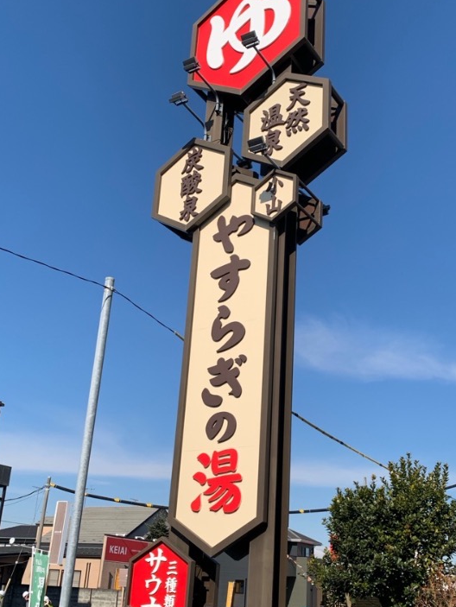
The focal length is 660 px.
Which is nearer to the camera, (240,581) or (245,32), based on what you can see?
(245,32)

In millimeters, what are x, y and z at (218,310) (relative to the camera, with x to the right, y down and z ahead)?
(-180, 132, 12212)

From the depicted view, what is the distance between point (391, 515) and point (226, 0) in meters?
12.3

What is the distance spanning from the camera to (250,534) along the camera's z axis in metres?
10.2

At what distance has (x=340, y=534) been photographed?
14616mm

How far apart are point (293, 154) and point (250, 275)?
7.92 feet

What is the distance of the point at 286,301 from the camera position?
11.8 m

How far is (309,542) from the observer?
5986 centimetres

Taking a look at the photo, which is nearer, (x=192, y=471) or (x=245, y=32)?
(x=192, y=471)

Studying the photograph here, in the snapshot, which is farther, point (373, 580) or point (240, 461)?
point (373, 580)

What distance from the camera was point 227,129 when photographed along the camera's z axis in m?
14.7

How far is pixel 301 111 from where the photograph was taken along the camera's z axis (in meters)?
12.7

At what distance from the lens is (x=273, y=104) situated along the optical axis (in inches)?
520

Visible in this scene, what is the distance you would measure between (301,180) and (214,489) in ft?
20.5

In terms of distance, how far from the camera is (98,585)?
46.3 m

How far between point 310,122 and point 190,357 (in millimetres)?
4923

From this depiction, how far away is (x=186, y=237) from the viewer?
45.3ft

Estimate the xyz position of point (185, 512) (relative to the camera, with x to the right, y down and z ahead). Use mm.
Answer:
(-727, 3561, 11069)

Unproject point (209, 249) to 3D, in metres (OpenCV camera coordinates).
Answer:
(-0.36, -1.04, 12.99)

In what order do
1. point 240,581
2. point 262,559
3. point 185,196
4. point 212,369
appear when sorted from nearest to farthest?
point 262,559, point 212,369, point 185,196, point 240,581

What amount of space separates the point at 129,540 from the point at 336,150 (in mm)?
42674

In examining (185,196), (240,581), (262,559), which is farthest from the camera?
(240,581)

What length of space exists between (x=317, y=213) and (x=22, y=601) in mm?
42402
